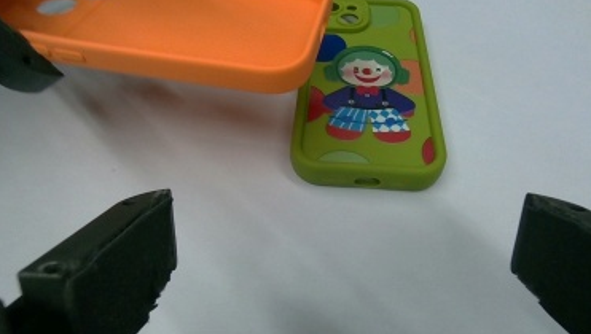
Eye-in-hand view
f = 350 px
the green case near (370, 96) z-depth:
18.7 centimetres.
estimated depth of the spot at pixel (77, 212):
16.8 centimetres.
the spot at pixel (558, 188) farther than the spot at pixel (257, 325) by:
2.6 centimetres.
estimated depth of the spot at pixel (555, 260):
7.3 centimetres.
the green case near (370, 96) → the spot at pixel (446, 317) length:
11.4 centimetres.
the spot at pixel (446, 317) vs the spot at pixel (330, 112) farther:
The spot at pixel (330, 112).
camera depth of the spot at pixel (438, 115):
17.4 centimetres.
